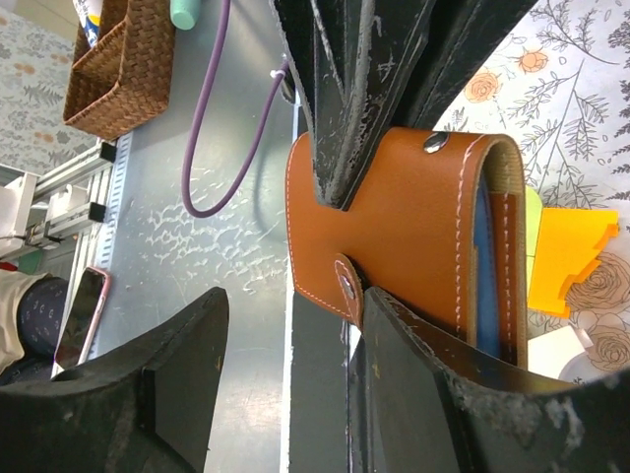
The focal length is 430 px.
Where does the card holder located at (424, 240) sit, left or right, with respect to the gripper? -> Right.
